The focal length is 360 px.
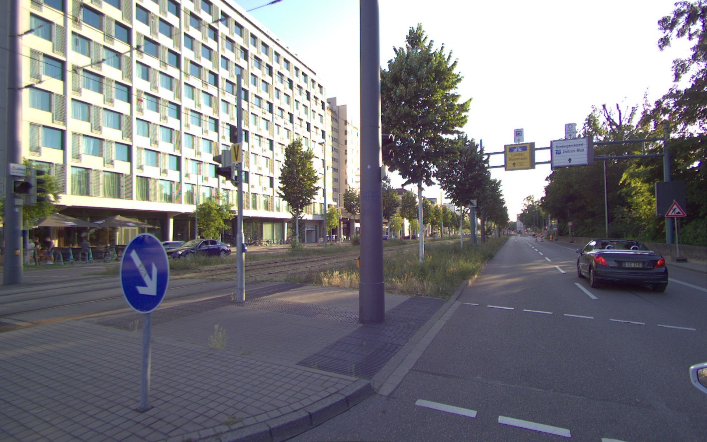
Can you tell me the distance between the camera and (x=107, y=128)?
33836 millimetres

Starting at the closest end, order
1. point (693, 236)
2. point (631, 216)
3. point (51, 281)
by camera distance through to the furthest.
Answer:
point (51, 281)
point (693, 236)
point (631, 216)

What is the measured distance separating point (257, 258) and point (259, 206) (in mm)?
37066

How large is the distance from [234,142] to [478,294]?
21.3 ft

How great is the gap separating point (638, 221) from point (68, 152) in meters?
47.5

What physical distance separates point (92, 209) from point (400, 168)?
116 ft

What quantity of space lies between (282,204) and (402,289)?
52188mm

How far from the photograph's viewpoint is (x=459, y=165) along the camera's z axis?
2054cm

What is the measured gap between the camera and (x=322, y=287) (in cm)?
925

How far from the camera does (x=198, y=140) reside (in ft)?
144

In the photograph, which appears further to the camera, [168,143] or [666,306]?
[168,143]

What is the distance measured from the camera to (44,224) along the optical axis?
102 ft

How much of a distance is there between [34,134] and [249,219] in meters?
39.0

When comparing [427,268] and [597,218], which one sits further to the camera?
[597,218]

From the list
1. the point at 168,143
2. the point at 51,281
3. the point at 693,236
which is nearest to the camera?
the point at 51,281

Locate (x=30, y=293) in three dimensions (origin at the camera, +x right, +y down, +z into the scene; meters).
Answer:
(-7.77, 1.59, 8.64)

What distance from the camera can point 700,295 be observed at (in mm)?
8958

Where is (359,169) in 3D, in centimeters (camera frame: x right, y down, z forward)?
(6, -86, 604)

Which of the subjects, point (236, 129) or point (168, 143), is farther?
point (168, 143)

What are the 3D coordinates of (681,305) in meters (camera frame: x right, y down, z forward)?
(6.91, 1.68, 7.71)

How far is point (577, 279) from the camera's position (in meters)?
11.8

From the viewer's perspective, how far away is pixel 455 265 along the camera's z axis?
12039 millimetres

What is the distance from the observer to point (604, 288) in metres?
9.83
